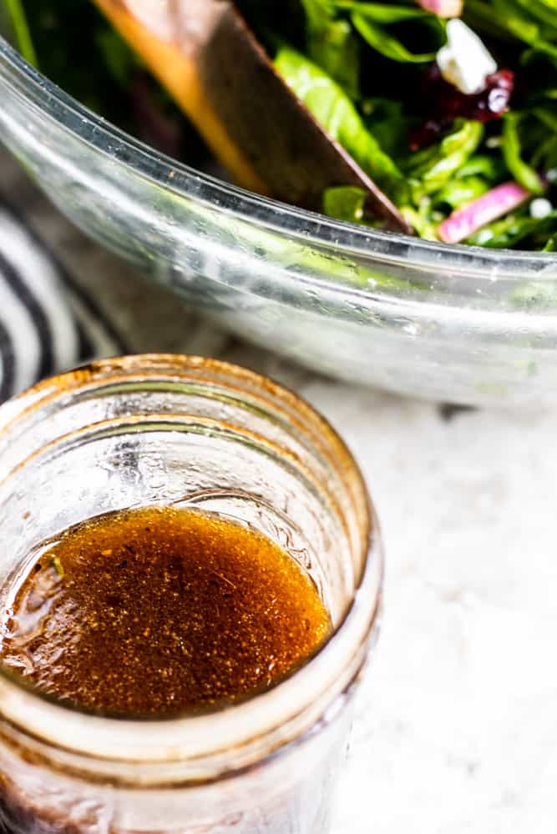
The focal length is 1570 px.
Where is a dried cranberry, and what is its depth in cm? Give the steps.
Location: (458, 103)
Edges: (409, 136), (513, 84)
Apparent size = √((513 − 409)² + (136 − 84)²) = 116 px
Physical size ≈ 2.5 cm
Distance from the camera = focal length × physical size / apparent size = 1570 × 2.5 / 116 = 33.8 cm
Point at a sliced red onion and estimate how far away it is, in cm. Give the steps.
Location: (482, 212)
Edges: (438, 237), (524, 188)
Apparent size = √((524 − 438)² + (237 − 188)²) = 99 px
Physical size ≈ 2.1 cm
Distance from the camera = focal length × physical size / apparent size = 1570 × 2.1 / 99 = 33.3 cm
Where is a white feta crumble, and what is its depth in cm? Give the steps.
Location: (464, 58)
Edges: (452, 20), (475, 92)
Apparent size = √((475 − 452)² + (92 − 20)²) = 76 px
Physical size ≈ 1.6 cm
Distance from the camera = focal length × physical size / apparent size = 1570 × 1.6 / 76 = 33.1 cm
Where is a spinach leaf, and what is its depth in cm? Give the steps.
Location: (340, 119)
Edges: (280, 49), (403, 199)
Apparent size = √((403 − 280)² + (199 − 49)²) = 194 px
Physical size ≈ 4.2 cm
Distance from the camera = focal length × physical size / apparent size = 1570 × 4.2 / 194 = 34.0 cm
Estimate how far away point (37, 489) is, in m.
0.287
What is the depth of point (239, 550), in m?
0.283
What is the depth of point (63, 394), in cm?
28.4
